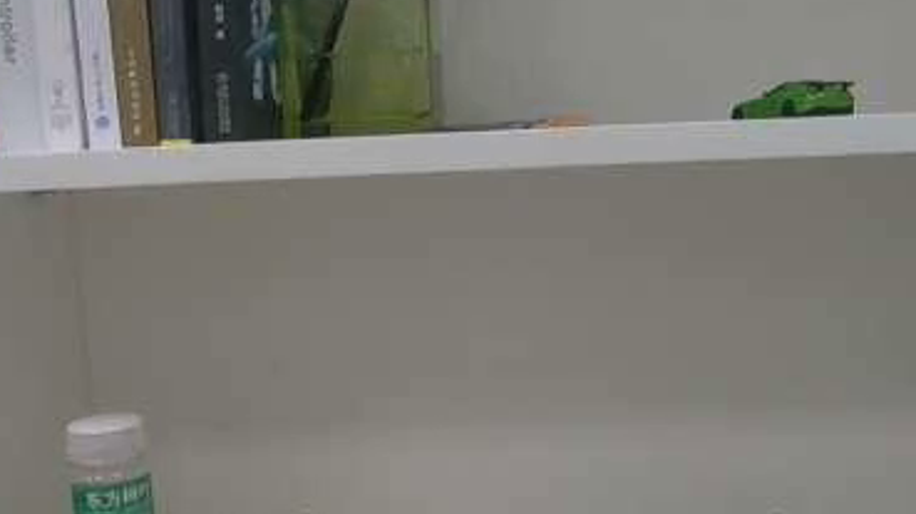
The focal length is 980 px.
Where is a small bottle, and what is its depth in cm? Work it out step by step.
Pixel: (358, 55)
Endpoints: (279, 40), (433, 31)
Span in pixels = sqrt((433 - 279)**2 + (40 - 31)**2) = 154 px
Actual span ~ 9.0 cm
Depth = focal length * actual span / span in pixels = 980 * 9.0 / 154 = 57.3 cm
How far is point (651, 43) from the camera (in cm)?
68.2
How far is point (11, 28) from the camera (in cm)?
51.1
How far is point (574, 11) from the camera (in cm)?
68.0
